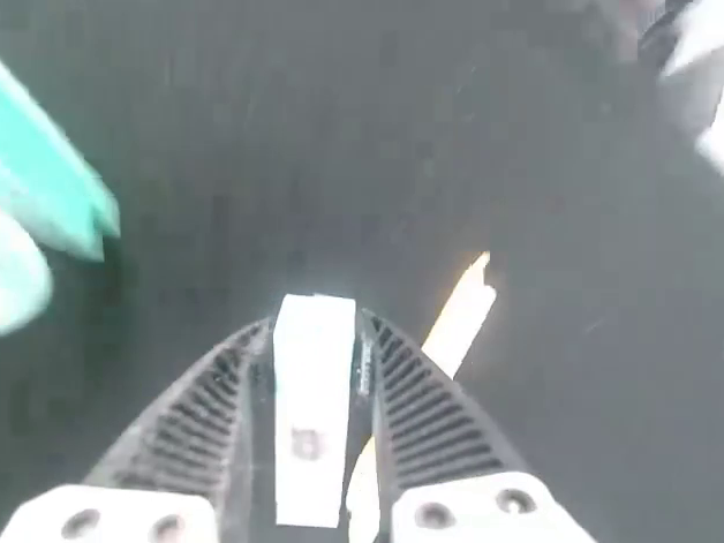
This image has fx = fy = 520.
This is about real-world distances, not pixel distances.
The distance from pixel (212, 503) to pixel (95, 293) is 18.8 cm.
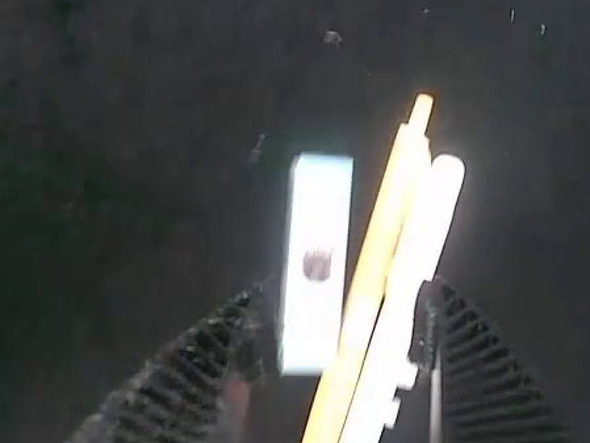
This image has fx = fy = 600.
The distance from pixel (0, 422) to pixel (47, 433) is 1.4 cm.
